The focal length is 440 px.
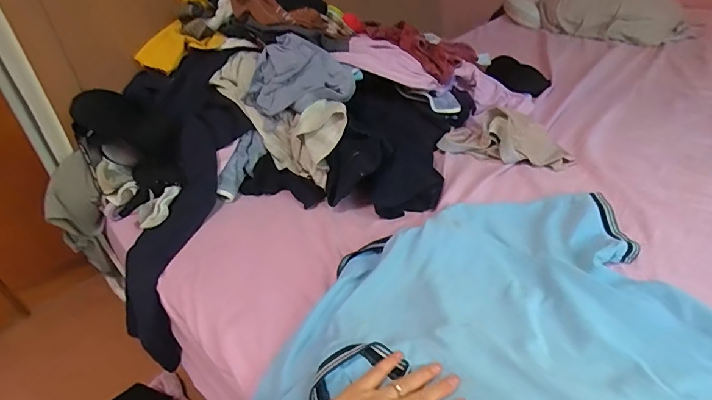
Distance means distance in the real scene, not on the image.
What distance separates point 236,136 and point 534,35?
3.429 feet

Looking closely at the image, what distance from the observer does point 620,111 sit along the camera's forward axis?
917mm

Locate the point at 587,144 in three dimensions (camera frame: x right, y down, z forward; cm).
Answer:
(44.1, -10.6, 82.9)

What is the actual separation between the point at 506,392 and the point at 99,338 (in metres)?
1.469

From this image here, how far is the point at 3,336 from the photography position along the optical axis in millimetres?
1291

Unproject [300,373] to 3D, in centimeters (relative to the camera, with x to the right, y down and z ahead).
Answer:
(-5.9, 18.6, 46.8)

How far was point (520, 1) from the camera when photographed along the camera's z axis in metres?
1.451

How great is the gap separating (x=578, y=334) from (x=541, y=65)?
85.6 centimetres

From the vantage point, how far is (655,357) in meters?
0.451

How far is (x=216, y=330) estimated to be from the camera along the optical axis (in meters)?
0.556

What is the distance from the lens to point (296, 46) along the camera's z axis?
0.801 metres

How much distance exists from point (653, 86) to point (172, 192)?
1.065m

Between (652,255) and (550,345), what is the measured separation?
234 mm

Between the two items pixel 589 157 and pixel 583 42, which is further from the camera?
pixel 583 42

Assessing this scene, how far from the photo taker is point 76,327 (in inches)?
55.75

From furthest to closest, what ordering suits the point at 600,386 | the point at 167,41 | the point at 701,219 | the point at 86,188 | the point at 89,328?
1. the point at 89,328
2. the point at 167,41
3. the point at 86,188
4. the point at 701,219
5. the point at 600,386

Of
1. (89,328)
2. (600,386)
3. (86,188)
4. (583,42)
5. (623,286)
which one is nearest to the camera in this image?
(600,386)

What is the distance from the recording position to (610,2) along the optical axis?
1.274 metres

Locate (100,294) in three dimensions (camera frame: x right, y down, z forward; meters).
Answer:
(-0.816, 0.301, 1.392)

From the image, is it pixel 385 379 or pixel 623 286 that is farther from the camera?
pixel 623 286

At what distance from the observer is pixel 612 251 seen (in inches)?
21.77

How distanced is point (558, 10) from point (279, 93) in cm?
106.5

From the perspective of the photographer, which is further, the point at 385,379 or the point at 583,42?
the point at 583,42
